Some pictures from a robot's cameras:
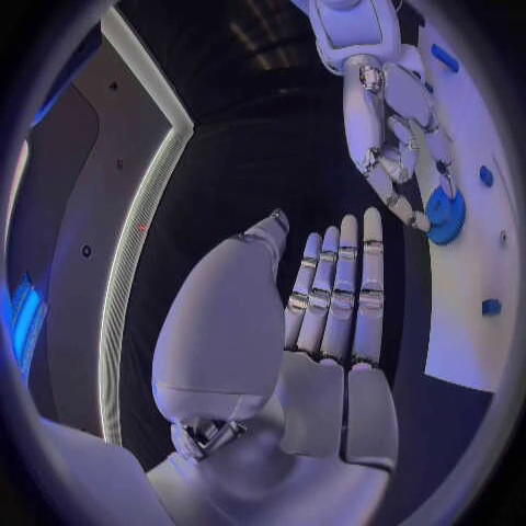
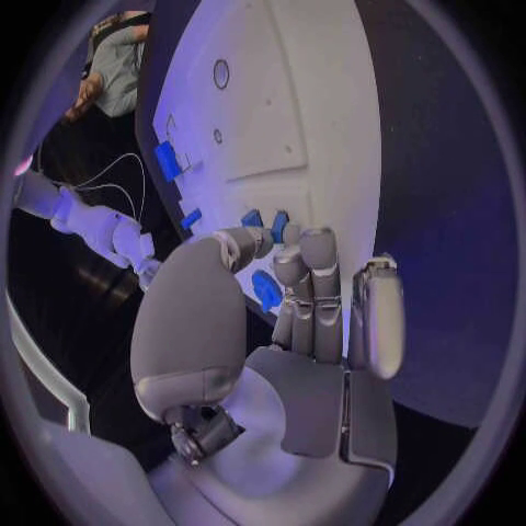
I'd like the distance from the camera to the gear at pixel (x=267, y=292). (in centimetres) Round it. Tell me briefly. The gear at pixel (x=267, y=292) sits about 22 centimetres away.
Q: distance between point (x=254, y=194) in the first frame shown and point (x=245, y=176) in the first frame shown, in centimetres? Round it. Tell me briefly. Roughly 15 centimetres.
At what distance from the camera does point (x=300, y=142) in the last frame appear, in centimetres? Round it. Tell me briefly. 9 centimetres.
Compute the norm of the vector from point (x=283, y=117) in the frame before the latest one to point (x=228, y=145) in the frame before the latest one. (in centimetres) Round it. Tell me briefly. About 46 centimetres apart.
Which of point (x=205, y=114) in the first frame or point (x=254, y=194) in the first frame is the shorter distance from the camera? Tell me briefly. Point (x=254, y=194) in the first frame is nearer the lens.
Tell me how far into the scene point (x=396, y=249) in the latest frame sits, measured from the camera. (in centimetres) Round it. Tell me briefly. Maybe 8 centimetres.
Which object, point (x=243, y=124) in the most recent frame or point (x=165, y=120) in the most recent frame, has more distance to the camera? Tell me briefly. Point (x=165, y=120) in the most recent frame lies farther out.
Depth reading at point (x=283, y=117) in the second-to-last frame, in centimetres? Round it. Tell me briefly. It's roughly 89 centimetres from the lens.
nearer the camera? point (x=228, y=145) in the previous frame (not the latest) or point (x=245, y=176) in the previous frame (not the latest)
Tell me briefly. I'd say point (x=245, y=176) in the previous frame (not the latest).
